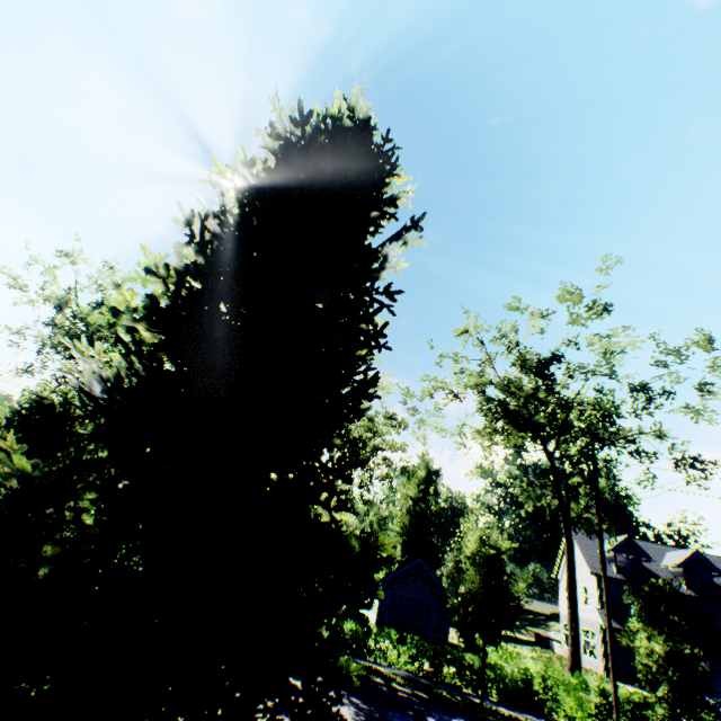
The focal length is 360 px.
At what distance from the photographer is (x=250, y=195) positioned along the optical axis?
6613mm

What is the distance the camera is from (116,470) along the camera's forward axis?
133 inches

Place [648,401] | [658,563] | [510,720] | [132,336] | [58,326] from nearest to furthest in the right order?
[132,336] → [510,720] → [648,401] → [58,326] → [658,563]

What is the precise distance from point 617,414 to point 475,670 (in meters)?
16.1

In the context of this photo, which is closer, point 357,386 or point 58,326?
point 357,386

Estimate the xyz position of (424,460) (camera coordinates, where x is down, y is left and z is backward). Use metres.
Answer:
(18.30, -11.69, -66.19)

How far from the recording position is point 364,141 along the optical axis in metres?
9.17

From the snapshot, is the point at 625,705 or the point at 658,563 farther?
the point at 658,563

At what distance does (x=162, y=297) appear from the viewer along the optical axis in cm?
530

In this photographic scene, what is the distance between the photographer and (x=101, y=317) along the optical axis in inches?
223

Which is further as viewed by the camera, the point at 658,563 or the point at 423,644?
the point at 658,563

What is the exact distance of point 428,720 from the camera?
12375mm

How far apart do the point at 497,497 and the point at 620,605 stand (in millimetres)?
49438

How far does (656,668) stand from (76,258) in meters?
42.8

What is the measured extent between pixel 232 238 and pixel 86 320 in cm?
3100

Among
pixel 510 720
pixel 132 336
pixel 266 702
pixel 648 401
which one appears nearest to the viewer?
pixel 266 702

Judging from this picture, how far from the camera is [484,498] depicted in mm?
78125

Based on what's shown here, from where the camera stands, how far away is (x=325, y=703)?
178 inches

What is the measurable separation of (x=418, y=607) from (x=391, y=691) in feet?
46.4

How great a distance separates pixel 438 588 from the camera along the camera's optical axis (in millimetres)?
27594

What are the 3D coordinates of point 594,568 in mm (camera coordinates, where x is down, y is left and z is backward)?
(17837, -20061, -30938)

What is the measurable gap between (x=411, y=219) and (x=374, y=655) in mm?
21373

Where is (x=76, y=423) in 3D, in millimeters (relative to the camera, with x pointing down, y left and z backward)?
(2228, 10135, -12844)
